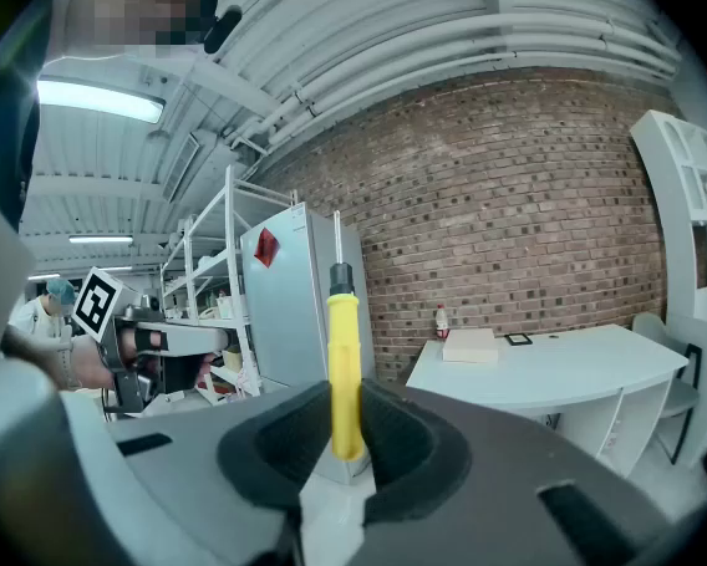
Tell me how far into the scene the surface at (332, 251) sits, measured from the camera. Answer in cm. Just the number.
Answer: 93.2
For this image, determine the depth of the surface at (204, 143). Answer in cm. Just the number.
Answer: 122.9
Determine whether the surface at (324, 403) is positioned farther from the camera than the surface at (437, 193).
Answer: no
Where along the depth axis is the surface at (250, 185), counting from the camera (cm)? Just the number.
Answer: 113.7
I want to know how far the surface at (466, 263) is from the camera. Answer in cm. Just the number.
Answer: 101.5
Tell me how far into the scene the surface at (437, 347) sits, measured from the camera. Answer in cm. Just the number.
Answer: 97.2
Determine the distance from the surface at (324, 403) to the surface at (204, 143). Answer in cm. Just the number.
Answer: 223.9
